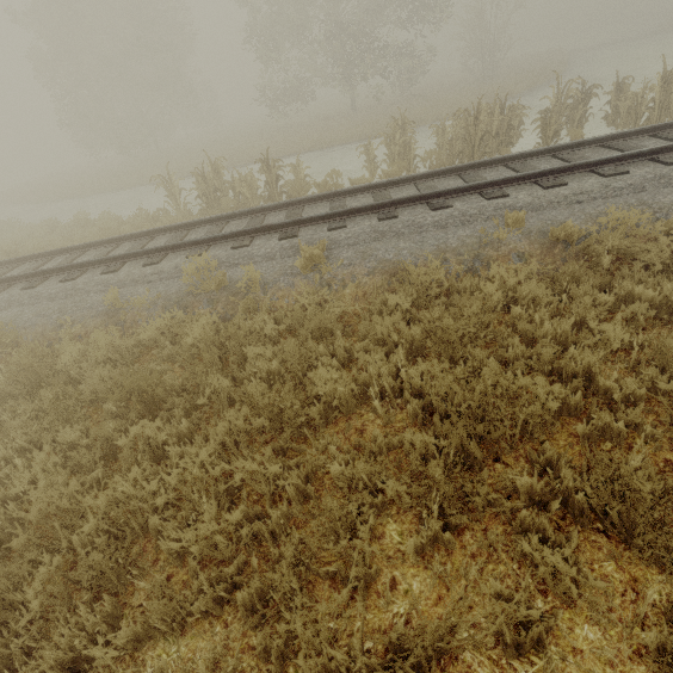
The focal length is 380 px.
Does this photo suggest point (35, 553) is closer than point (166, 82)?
Yes

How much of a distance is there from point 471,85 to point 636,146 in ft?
82.6

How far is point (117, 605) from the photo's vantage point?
3.04 meters

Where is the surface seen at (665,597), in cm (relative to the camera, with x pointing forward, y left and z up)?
(260, -210, -167)

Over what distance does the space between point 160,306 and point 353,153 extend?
577 inches

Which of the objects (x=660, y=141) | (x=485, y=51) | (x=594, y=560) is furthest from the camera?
(x=485, y=51)

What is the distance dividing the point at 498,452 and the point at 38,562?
14.2 feet

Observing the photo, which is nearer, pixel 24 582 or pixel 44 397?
pixel 24 582

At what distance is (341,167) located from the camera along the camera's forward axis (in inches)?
639

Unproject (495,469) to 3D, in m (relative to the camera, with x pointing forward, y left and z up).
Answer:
(3.52, -1.41, -1.18)

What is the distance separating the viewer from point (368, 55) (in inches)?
802

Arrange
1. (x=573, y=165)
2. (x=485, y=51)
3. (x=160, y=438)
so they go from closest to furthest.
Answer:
(x=160, y=438)
(x=573, y=165)
(x=485, y=51)

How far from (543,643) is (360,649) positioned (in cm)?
110

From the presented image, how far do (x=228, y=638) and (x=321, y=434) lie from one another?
1.76 metres

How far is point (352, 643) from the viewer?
2484mm

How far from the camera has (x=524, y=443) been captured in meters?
3.68

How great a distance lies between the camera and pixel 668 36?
32297 millimetres

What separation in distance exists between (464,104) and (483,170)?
1520 centimetres

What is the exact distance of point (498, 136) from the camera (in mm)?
11676

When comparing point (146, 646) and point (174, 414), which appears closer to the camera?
point (146, 646)

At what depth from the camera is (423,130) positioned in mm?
19025
